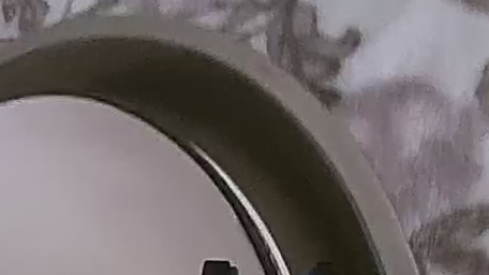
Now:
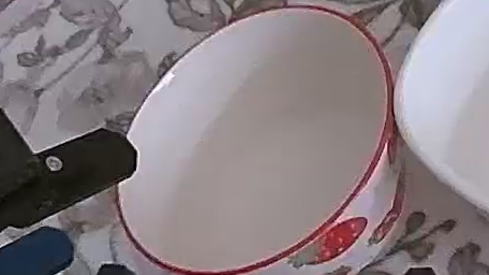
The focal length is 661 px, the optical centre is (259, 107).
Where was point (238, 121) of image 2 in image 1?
out of view
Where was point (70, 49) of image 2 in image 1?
out of view
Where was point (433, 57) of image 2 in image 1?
out of view
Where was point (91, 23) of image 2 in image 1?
out of view
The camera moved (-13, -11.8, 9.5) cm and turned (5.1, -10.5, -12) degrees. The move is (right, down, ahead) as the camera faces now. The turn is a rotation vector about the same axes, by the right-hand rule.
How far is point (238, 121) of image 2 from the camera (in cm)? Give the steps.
In image 1: out of view, so can't triangulate
Depth by eye ≈ 30.7 cm
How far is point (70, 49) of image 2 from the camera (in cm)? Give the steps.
In image 1: out of view, so can't triangulate
Depth by eye ≈ 44.5 cm
